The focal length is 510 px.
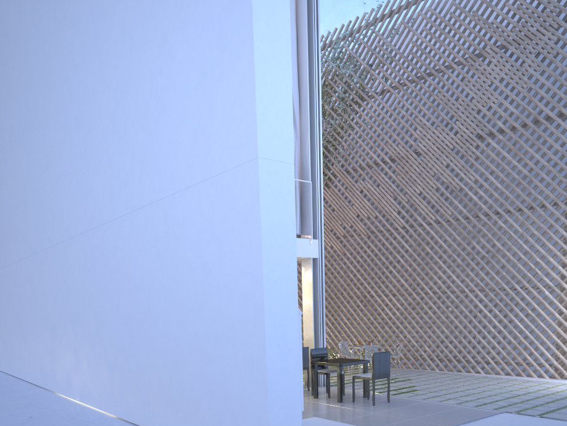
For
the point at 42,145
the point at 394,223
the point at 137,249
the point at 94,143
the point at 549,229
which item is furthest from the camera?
the point at 394,223

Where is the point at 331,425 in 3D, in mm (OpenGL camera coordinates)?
(265, -1107, -2600)

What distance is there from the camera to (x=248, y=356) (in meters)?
2.29

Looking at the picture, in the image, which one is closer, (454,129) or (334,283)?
(454,129)

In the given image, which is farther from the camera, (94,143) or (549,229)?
(549,229)

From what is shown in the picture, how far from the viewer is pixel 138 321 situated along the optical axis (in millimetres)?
3290

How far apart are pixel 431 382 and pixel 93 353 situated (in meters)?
3.17

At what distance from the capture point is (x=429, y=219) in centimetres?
613

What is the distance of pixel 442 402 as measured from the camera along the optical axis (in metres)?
3.75

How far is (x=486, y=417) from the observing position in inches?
127

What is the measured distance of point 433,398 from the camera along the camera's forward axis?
394 cm

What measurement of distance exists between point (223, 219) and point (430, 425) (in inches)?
71.1

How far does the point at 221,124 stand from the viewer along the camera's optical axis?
2571mm

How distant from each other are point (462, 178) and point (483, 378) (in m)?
2.18

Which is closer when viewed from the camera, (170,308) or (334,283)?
(170,308)

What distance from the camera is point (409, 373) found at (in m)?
5.55

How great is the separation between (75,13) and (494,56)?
12.8 ft

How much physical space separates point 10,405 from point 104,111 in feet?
8.75

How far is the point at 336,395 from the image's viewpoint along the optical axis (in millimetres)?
4241

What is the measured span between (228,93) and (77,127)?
2031 millimetres

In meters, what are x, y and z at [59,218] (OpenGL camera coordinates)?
(-1.89, -0.06, -4.60)

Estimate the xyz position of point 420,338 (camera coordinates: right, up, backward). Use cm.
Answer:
(164, -141, -597)

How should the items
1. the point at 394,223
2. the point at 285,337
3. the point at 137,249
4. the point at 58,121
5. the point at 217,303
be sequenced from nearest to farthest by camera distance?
the point at 285,337, the point at 217,303, the point at 137,249, the point at 58,121, the point at 394,223
